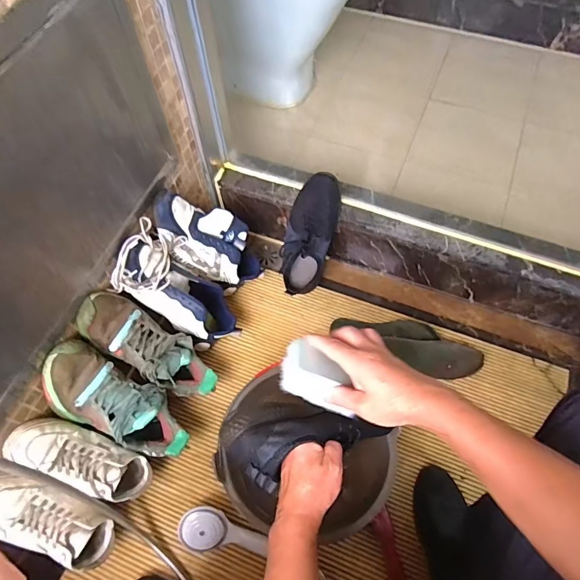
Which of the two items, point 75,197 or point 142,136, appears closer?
point 75,197

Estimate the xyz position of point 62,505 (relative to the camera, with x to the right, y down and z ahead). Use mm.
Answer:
(-364, 347, 630)

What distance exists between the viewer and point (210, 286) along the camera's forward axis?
822 millimetres

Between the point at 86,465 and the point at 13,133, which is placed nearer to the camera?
the point at 13,133

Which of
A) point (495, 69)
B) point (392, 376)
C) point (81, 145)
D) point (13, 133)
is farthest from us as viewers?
point (495, 69)

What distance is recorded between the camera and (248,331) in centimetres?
92.4

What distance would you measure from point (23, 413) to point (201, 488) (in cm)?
34.3

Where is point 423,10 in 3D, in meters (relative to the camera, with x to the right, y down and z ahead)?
(0.466, -0.961, 1.518)

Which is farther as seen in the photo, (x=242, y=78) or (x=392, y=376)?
(x=242, y=78)

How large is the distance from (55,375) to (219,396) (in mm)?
324

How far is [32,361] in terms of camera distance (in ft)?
2.013

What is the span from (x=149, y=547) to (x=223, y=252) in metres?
0.564

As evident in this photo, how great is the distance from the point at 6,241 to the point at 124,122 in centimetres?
26.3

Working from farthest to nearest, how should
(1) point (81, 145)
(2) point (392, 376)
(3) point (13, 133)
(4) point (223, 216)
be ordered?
(4) point (223, 216) → (1) point (81, 145) → (3) point (13, 133) → (2) point (392, 376)

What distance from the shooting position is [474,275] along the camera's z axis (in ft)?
2.885

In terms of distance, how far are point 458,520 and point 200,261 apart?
0.648 metres

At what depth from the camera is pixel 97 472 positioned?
653 millimetres

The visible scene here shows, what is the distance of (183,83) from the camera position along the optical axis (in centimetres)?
78.5

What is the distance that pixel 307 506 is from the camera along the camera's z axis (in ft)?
1.453

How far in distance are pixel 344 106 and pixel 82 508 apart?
1271 millimetres

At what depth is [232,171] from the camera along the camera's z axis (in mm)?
978

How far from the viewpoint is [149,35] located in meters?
0.685

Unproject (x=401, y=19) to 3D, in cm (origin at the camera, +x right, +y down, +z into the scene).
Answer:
(39.1, -93.5, 152.7)
